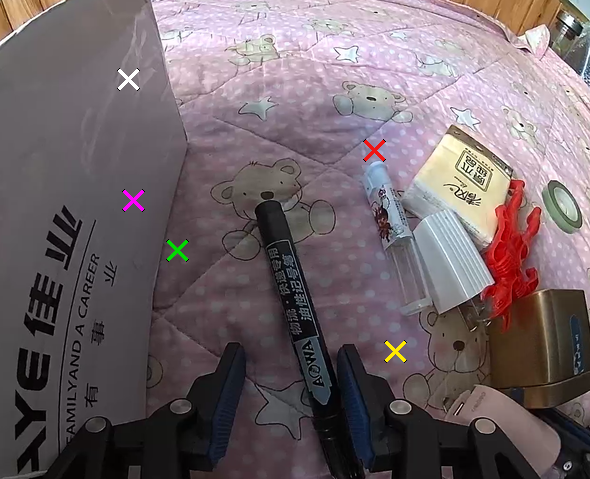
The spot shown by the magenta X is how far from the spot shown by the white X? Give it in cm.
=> 5.1
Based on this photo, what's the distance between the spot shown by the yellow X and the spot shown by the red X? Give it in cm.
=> 12.4
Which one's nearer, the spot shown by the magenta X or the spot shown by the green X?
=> spot shown by the magenta X
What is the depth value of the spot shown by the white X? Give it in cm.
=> 8.7
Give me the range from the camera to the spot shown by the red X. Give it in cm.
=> 17.9
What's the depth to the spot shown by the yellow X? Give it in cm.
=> 12.1
